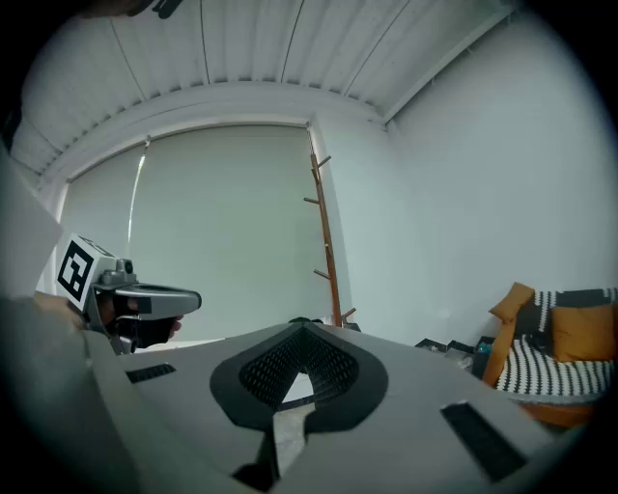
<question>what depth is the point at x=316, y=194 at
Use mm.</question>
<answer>around 1245 millimetres</answer>
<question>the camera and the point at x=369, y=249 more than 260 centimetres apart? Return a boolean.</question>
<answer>false</answer>
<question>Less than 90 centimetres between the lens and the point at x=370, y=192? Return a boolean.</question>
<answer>false</answer>
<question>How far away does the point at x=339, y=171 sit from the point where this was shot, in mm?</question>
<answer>around 1078 millimetres</answer>
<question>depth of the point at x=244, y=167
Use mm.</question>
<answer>around 1058 millimetres</answer>
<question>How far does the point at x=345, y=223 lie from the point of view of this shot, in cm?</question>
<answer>around 103.6 centimetres</answer>
